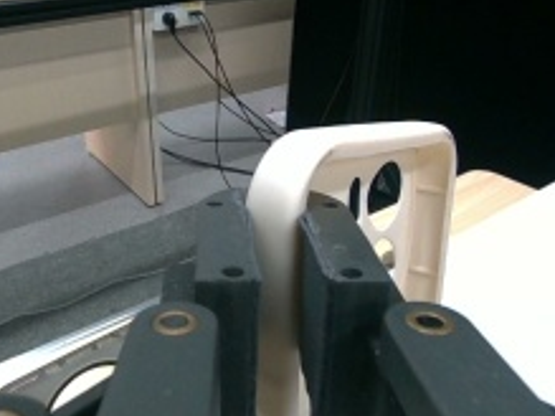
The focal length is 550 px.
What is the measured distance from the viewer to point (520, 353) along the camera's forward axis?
0.439m

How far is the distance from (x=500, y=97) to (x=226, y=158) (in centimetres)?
110.1

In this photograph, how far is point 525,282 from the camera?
0.514 metres

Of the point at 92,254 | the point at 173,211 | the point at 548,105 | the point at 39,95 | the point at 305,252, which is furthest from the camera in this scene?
the point at 173,211

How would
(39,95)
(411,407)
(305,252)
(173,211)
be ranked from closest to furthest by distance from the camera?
1. (411,407)
2. (305,252)
3. (39,95)
4. (173,211)

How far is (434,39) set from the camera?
139.3 centimetres

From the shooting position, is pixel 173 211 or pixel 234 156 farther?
pixel 234 156

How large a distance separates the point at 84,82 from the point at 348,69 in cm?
74.9

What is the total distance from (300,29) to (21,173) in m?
1.236

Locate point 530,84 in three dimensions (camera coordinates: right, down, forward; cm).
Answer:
(54.8, -26.9, 125.0)

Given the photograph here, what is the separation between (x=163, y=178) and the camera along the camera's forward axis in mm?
2025

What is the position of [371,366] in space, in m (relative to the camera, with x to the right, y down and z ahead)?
(0.013, 0.023, 0.080)

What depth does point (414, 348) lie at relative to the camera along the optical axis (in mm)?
67

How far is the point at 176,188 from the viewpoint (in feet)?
6.428

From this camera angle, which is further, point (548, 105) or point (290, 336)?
point (548, 105)

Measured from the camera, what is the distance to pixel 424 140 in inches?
6.63

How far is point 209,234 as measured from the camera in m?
0.091

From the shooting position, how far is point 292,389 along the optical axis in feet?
0.336

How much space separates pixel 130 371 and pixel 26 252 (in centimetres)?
174.1

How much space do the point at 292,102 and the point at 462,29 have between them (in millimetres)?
502

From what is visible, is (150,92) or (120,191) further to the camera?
(120,191)

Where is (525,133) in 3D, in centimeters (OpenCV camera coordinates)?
(55.6, -17.0, 129.8)

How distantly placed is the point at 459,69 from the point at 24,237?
4.441 feet
